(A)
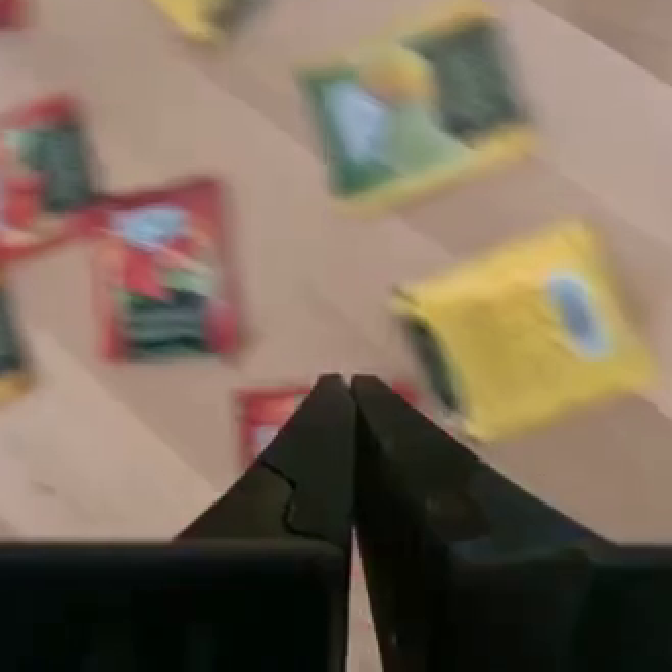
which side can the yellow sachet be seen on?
right
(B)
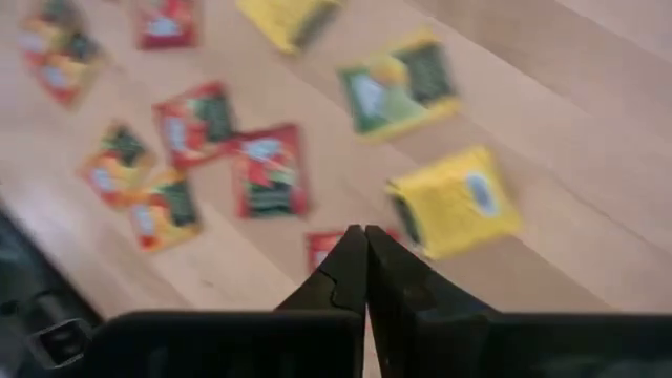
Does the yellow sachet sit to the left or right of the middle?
right
